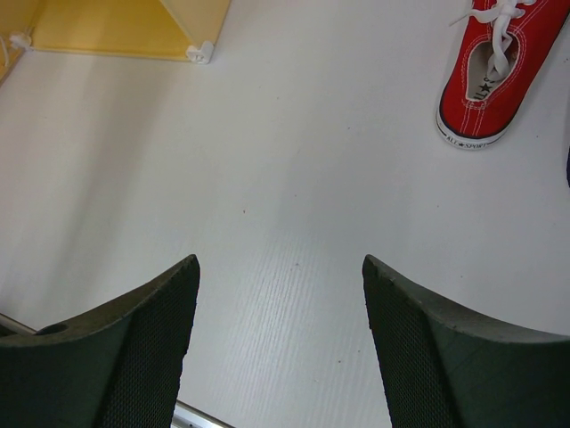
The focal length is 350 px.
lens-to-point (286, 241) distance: 35.9 centimeters
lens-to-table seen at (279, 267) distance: 35.4 centimeters
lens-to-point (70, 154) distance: 47.3 centimeters
